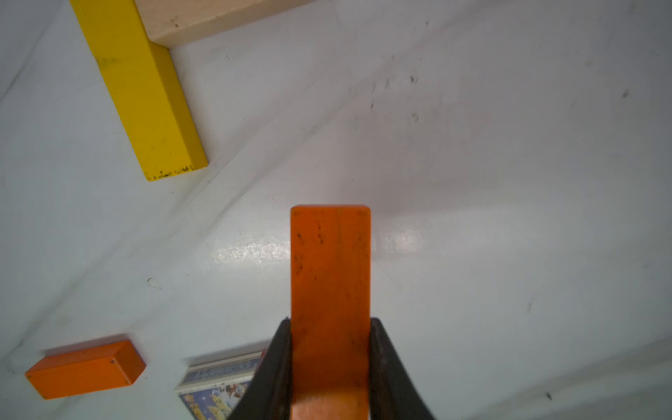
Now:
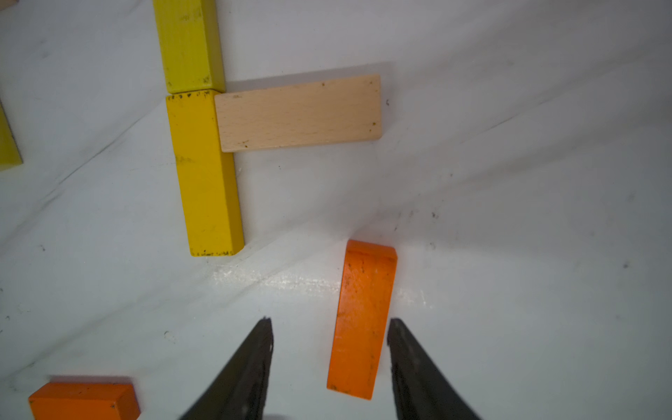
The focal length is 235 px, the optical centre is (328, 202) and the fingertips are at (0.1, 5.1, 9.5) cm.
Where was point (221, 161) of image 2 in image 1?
[152, 54]
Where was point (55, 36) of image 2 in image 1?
out of view
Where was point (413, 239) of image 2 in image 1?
[392, 114]
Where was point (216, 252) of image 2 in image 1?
[174, 170]
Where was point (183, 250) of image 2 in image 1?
[138, 177]
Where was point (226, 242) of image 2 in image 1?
[183, 155]
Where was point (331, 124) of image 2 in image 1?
out of view
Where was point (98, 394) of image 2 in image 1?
[95, 355]
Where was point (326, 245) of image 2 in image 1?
[298, 143]
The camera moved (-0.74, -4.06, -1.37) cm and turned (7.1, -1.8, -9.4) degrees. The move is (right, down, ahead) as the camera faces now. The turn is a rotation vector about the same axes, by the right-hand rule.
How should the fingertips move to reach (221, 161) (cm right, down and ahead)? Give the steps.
Same point in image 1: (152, 54)
Lens distortion: small
With the camera's turn undone = (152, 54) rotated by (-7.1, 1.8, 9.4) degrees = (197, 71)
Parallax in y = 71 - 161 = -90 px
Pixels from centre = 71 - 202 = -131 px
Depth = (focal length * move down - pixels from centre * move ahead) / parallax = (235 * (-4.06) - (-131) * (-1.37)) / (-90) = (-954.1 - 179.47) / (-90) = -1133.57 / (-90) = 12.6 cm
Right of the camera ≈ -5.7 cm
Down from the camera ≈ -2.0 cm
From the fingertips = (right, down, depth) - fingertips = (-5.7, -2.0, 12.6) - (0.1, 5.1, 9.5) = (-5.8, -7.1, 3.1) cm
Between the fingers? no
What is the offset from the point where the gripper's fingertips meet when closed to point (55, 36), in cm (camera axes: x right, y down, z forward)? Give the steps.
Same point in image 1: out of view, so can't triangulate
Depth by eye ≈ 14.9 cm
Right of the camera ≈ -17.4 cm
Down from the camera ≈ -9.8 cm
From the fingertips = (right, down, depth) - fingertips = (-17.4, -9.8, 14.9) - (0.1, 5.1, 9.5) = (-17.5, -14.9, 5.4) cm
Between the fingers? no
